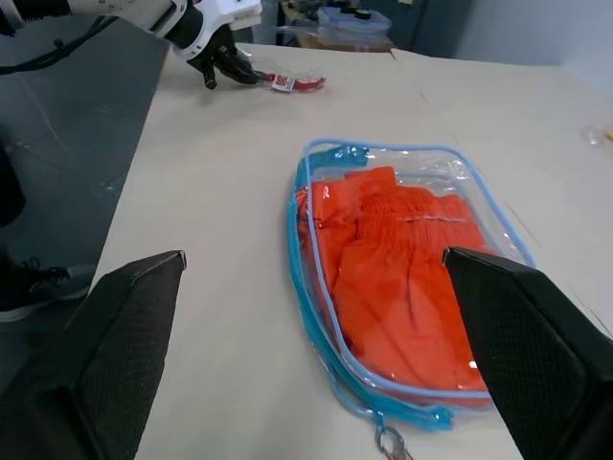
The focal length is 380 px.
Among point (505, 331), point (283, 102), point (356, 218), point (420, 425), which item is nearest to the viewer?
point (505, 331)

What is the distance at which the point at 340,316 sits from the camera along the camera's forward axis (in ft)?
0.800

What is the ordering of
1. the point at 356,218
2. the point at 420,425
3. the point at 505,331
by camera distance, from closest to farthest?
the point at 505,331 < the point at 420,425 < the point at 356,218

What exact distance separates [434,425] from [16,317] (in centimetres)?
106.3

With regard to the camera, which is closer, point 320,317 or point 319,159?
point 320,317

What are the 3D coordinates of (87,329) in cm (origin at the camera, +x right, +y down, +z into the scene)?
(-3.4, 1.6, 6.1)

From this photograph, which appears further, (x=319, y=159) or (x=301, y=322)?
(x=319, y=159)

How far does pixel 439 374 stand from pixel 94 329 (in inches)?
8.43

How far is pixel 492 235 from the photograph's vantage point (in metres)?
0.351

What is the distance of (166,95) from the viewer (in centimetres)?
48.3

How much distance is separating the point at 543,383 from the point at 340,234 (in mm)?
238

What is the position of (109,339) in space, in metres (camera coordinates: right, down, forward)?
(-0.031, 0.018, 0.061)

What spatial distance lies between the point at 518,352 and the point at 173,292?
7.6 centimetres

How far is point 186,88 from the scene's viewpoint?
0.503 metres

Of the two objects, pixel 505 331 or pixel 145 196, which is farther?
pixel 145 196

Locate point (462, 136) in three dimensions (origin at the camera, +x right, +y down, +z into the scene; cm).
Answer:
(21.2, -12.1, 49.9)

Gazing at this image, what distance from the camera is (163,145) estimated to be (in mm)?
399

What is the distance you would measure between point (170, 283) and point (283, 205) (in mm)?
259

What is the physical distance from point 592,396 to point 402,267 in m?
0.221

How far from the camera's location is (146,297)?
0.076 m

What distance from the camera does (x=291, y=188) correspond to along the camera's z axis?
36.7 centimetres

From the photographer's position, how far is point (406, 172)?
39.3cm

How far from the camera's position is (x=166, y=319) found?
0.087 m
